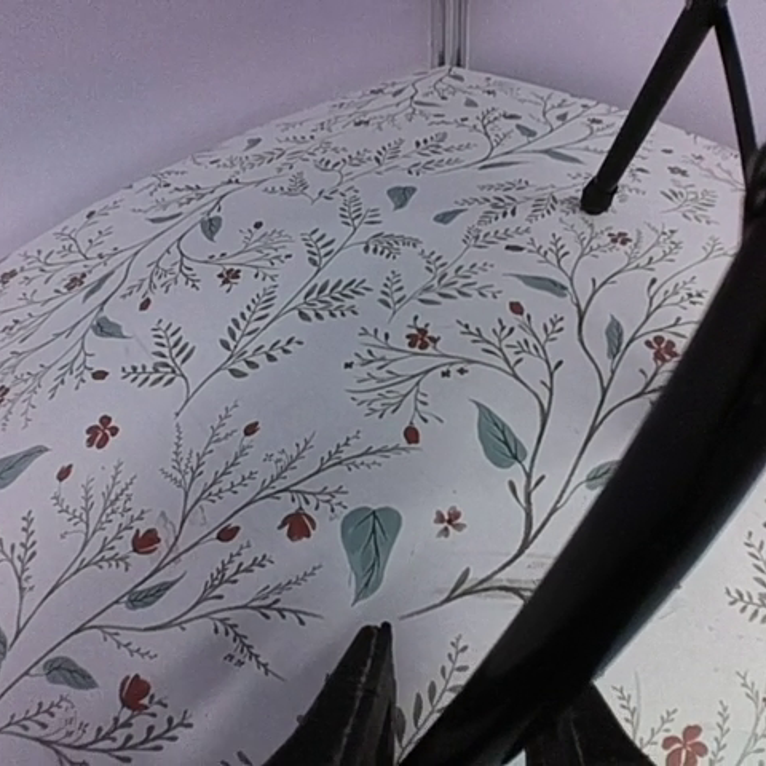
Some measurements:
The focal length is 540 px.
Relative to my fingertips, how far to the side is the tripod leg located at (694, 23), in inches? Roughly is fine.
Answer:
3 in to the right
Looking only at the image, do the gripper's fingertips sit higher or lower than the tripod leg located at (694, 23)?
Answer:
lower
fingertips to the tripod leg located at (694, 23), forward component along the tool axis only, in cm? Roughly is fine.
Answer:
13 cm
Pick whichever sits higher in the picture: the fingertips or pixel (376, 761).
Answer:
the fingertips
